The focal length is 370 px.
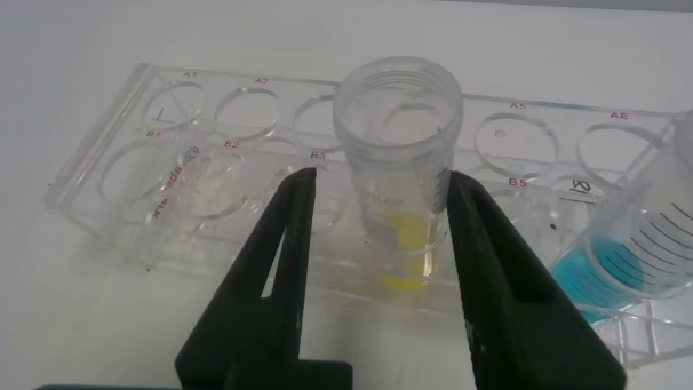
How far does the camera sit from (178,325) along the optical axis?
0.614 ft

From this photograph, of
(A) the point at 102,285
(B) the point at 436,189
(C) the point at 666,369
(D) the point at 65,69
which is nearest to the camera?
(B) the point at 436,189

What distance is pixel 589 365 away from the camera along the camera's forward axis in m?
0.07

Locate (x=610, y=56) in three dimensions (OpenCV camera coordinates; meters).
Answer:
(0.182, -0.096, 0.255)

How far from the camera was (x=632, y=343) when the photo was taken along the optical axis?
0.16m

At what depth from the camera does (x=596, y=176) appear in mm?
207

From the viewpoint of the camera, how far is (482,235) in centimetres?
10.5

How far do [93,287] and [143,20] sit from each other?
25.5 cm

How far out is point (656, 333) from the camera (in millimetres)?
165

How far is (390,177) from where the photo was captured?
0.426ft

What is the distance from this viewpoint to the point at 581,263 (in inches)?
5.89

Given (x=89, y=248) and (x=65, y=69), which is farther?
(x=65, y=69)

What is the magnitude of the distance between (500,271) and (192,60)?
0.29 meters

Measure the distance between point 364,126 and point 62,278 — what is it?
0.645 ft

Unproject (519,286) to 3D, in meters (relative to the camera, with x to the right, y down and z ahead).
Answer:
(0.043, 0.022, 0.090)

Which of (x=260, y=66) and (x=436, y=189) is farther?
(x=260, y=66)

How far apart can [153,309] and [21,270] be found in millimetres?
92

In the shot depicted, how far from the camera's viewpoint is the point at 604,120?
0.23 metres

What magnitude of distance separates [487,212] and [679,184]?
5.1 cm

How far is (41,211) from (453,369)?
26.1 cm

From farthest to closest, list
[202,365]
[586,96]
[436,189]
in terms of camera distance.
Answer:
[586,96]
[436,189]
[202,365]

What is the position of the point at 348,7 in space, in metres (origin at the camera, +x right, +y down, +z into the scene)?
(0.002, -0.160, 0.318)
